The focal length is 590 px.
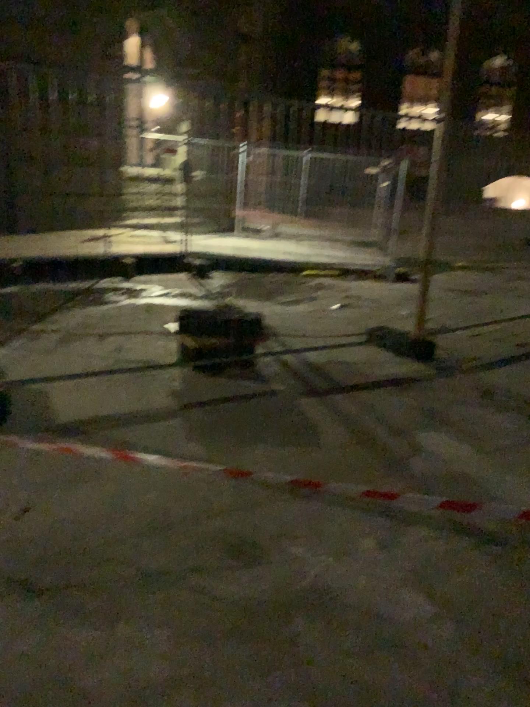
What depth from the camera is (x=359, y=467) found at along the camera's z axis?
2979 millimetres

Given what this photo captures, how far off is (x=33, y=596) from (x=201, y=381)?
87.6 inches

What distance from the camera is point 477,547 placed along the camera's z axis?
2.36m

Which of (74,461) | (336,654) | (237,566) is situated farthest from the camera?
(74,461)

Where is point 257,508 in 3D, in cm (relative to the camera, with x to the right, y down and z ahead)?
(-3, 71, 257)

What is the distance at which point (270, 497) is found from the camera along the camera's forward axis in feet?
8.74

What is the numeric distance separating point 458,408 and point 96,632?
8.95 ft

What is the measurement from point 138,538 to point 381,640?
0.99 m

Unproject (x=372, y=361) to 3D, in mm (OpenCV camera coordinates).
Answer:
(865, 128, 4672)

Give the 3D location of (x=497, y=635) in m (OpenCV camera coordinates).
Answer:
(0.75, 0.94, 1.90)

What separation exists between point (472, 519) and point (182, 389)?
2057 millimetres

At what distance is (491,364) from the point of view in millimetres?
4742

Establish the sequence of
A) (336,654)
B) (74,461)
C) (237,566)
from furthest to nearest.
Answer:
(74,461)
(237,566)
(336,654)

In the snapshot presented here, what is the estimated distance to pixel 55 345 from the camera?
15.4 feet

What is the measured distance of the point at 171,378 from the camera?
4090mm

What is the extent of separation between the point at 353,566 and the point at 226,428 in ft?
4.43

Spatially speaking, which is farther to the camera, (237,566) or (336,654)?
(237,566)

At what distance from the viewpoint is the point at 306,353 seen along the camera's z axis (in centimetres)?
477

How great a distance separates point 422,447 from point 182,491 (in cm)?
136

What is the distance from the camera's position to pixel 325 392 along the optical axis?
398 cm

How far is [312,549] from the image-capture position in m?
2.29

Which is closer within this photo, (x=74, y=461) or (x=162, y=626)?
(x=162, y=626)

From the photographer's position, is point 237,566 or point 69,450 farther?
point 69,450
